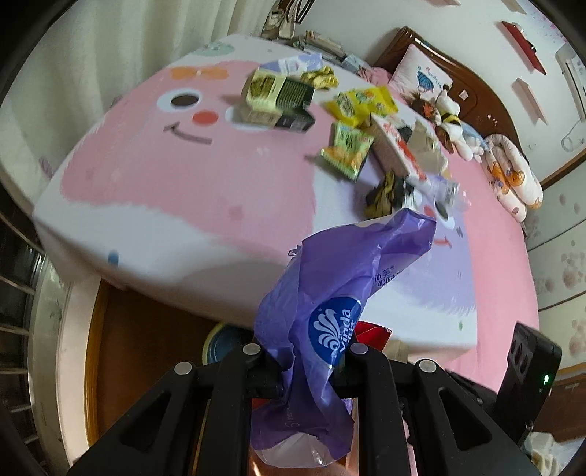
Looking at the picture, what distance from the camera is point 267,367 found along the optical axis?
7.5 cm

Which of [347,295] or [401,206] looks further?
[401,206]

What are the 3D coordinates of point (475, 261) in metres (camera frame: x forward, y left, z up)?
(0.593, -0.591, -0.034)

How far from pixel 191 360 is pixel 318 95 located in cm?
79.3

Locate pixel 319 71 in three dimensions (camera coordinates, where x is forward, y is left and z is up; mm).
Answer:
(304, -34, 314)

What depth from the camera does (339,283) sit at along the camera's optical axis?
8.5 cm

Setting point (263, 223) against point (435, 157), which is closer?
point (263, 223)

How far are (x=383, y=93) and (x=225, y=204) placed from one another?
31.3cm

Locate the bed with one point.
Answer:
(501, 268)

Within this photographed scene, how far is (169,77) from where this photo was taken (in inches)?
8.68

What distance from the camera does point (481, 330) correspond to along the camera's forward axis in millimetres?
485

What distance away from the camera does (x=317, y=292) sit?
8.4cm

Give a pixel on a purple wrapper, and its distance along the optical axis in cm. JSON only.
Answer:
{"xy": [329, 304], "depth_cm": 8.3}

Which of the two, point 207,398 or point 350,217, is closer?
point 207,398

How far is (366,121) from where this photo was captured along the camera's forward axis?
1.010ft

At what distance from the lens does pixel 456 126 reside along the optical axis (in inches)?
34.34

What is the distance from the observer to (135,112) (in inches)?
7.06

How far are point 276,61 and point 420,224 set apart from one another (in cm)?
33.4

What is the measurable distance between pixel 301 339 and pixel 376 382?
3.0 centimetres
